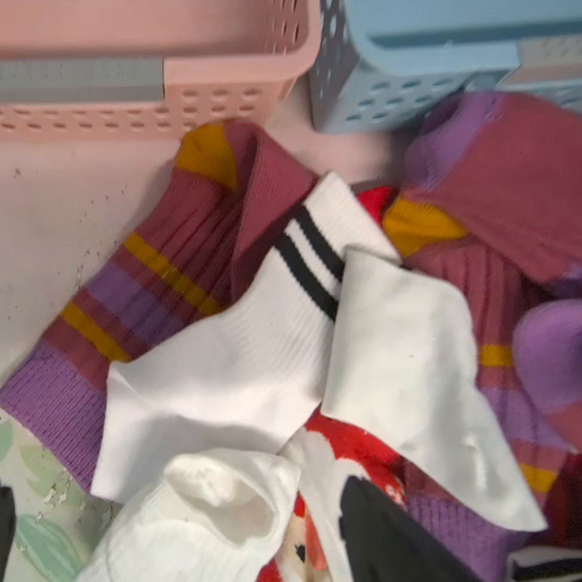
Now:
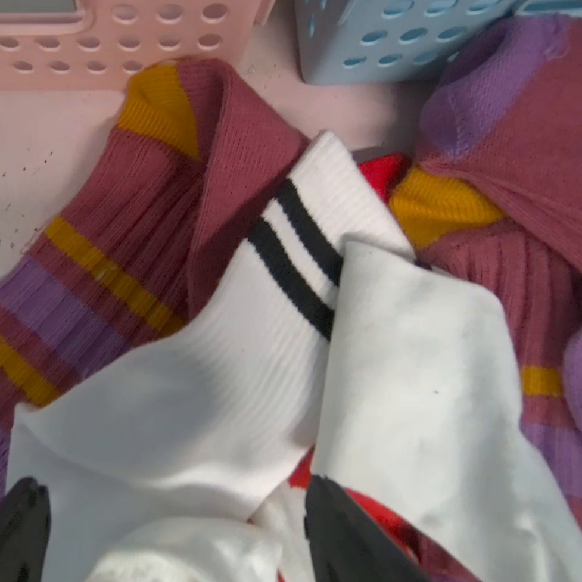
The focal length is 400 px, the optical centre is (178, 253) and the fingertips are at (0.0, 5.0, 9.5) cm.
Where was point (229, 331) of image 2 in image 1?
[261, 314]
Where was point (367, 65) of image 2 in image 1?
[363, 121]
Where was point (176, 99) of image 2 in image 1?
[222, 149]
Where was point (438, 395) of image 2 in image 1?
[413, 358]
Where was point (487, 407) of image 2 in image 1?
[447, 365]
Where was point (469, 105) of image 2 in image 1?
[435, 152]
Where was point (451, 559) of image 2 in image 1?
[423, 475]
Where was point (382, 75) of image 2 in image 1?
[376, 127]
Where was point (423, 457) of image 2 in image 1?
[402, 402]
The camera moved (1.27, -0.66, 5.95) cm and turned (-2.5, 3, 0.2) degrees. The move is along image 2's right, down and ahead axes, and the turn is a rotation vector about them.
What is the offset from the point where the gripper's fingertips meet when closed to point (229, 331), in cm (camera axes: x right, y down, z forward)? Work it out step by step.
Same point in image 1: (261, 314)
Lens distortion: small
Corrected for the turn = (261, 314) rotated by (2.5, -3, -0.2) degrees = (239, 296)
Disparity in y = 296 − 331 = -35 px
Pixels from centre = 296 − 253 = 43 px
Depth = (focal length × move down − pixels from centre × move ahead) ÷ disparity = (400 × (-0.66) − 43 × 5.95) ÷ (-35) = (-264 − 255.85) ÷ (-35) = -519.85 ÷ (-35) = 14.9 cm
Right of the camera ≈ 1.9 cm
Down from the camera ≈ 2.7 cm
Offset = (right, down, depth) − fingertips = (1.9, 2.7, 14.9) − (0.0, 5.0, 9.5) = (1.9, -2.3, 5.4) cm
Would closing now pinch that exact spot? no
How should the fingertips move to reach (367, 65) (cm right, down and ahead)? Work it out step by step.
Same point in image 1: (363, 121)
Lens distortion: small
Corrected for the turn = (363, 121) rotated by (2.5, -3, -0.2) degrees = (340, 104)
Disparity in y = 104 − 65 = 39 px
Pixels from centre = 104 − 253 = -149 px
Depth = (focal length × move down − pixels from centre × move ahead) ÷ disparity = (400 × (-0.66) − (-149) × 5.95) ÷ 39 = (-264 − (-886.55)) ÷ 39 = 622.55 ÷ 39 = 16.0 cm
Right of the camera ≈ 7.6 cm
Down from the camera ≈ -7.0 cm
Offset = (right, down, depth) − fingertips = (7.6, -7.0, 16.0) − (0.0, 5.0, 9.5) = (7.6, -12.0, 6.5) cm
Would closing now pinch that exact spot? no
